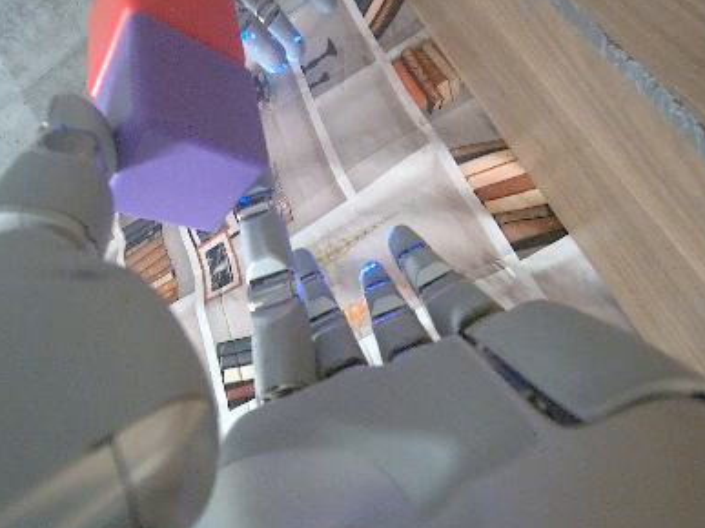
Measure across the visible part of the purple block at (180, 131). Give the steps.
Actual span ≈ 5.5 cm
Edge pixels: (96, 98), (267, 166)
Span in pixels = sqrt((267 - 96)^2 + (166 - 98)^2) = 184 px
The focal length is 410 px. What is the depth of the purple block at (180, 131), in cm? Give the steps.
Distance = focal length * actual span / span in pixels = 410 * 5.5 / 184 = 12.3 cm
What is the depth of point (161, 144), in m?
0.11
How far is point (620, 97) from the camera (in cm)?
29.0
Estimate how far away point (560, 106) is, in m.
0.38
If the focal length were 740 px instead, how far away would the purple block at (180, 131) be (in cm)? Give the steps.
Distance = focal length * actual span / span in pixels = 740 * 5.5 / 184 = 22.1 cm
